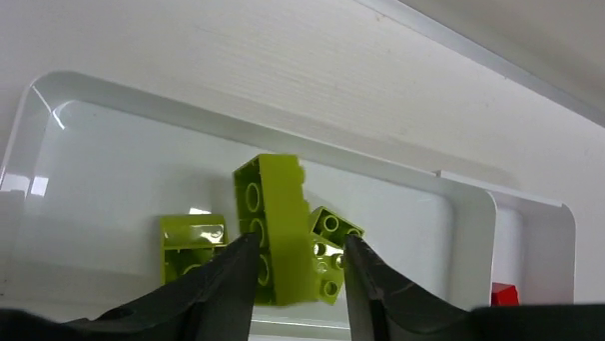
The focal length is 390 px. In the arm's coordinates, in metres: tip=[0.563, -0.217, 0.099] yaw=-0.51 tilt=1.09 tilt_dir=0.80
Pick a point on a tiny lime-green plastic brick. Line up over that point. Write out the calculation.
Tiny lime-green plastic brick: at (270, 196)
Going straight down, the gripper lands at: (292, 243)
Offset right in the image ≈ -0.009 m
Offset up in the image ≈ 0.019 m
Image right, in the arm's axes = (cos(yaw), sin(yaw)) = (cos(-0.51), sin(-0.51)) = (0.873, -0.488)
Image up, in the arm's axes = (-sin(yaw), cos(yaw)) = (0.488, 0.873)
Move = offset right × image right + offset up × image up = -0.009 × (0.873, -0.488) + 0.019 × (0.488, 0.873) = (0.001, 0.021) m
New position = tip + move = (0.563, -0.217) + (0.001, 0.021) = (0.564, -0.196) m
Length of the move = √(0.001² + 0.021²) = 0.021 m
Already lined up (within 0.02 m)? 0.021 ≥ 0.02, so no
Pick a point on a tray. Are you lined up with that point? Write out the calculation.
Tray: at (105, 158)
Going straight down, the gripper lands at: (292, 243)
Offset right in the image ≈ -0.076 m
Offset up in the image ≈ 0.043 m
Image right, in the arm's axes = (cos(yaw), sin(yaw)) = (cos(-0.51), sin(-0.51)) = (0.873, -0.488)
Image up, in the arm's axes = (-sin(yaw), cos(yaw)) = (0.488, 0.873)
Move = offset right × image right + offset up × image up = -0.076 × (0.873, -0.488) + 0.043 × (0.488, 0.873) = (-0.045, 0.075) m
New position = tip + move = (0.563, -0.217) + (-0.045, 0.075) = (0.518, -0.142) m
Length of the move = √((-0.045)² + 0.075²) = 0.087 m
Lined up (within 0.02 m)? 0.087 ≥ 0.02, so no
